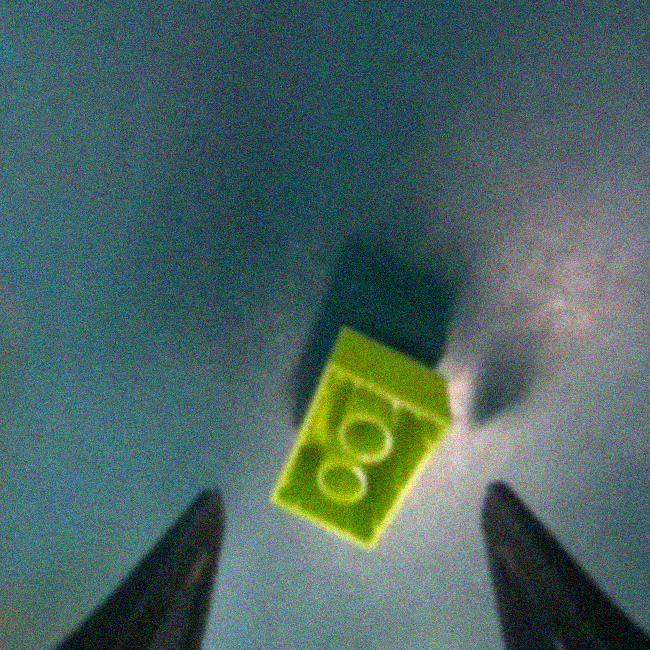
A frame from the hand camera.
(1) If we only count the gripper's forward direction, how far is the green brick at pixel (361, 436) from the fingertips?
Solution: 0.7 cm
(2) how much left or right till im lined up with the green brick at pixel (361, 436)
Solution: 0.7 cm to the right
